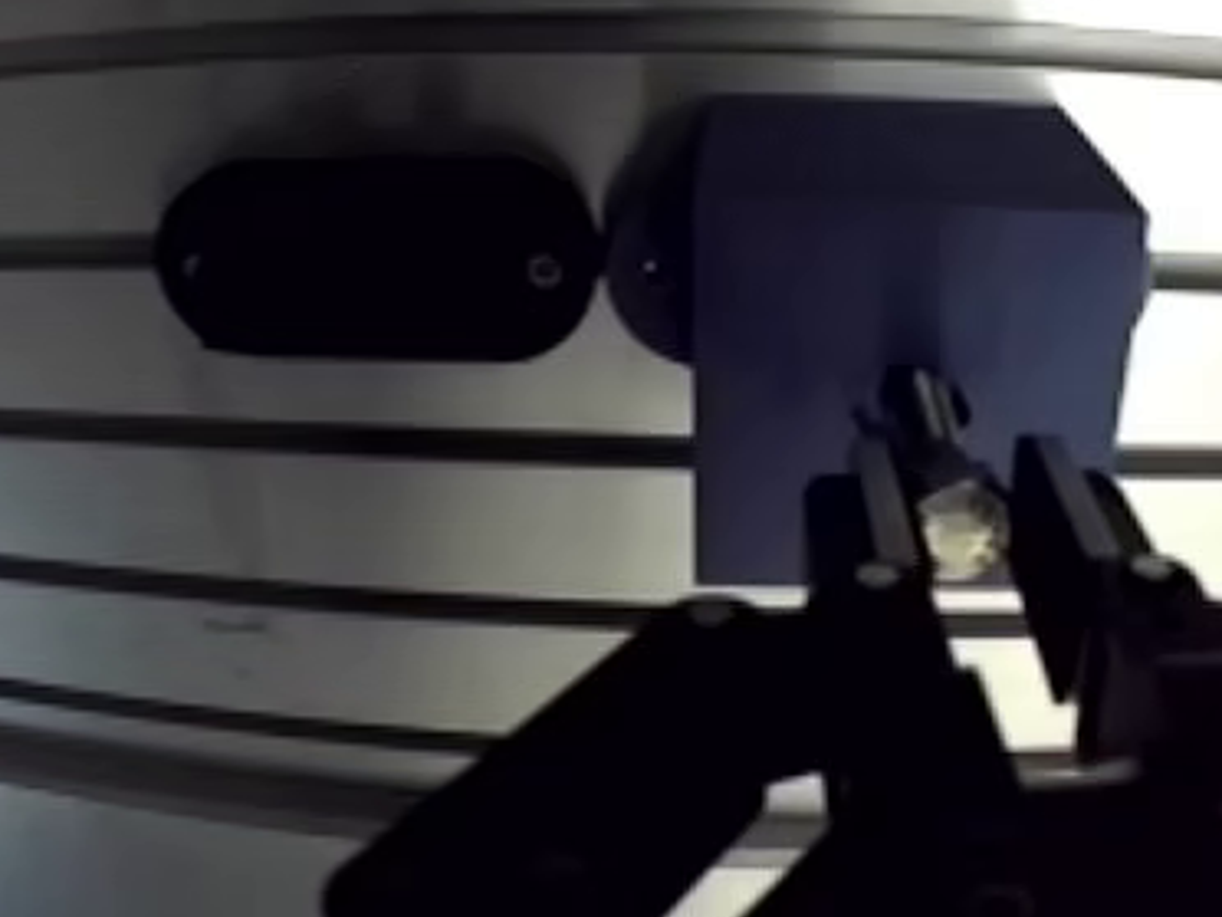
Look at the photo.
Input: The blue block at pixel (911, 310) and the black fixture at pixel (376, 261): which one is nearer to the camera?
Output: The blue block
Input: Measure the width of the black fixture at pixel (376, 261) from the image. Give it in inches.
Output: 1.8 in
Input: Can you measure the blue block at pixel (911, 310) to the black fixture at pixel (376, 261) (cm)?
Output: 12.2 cm
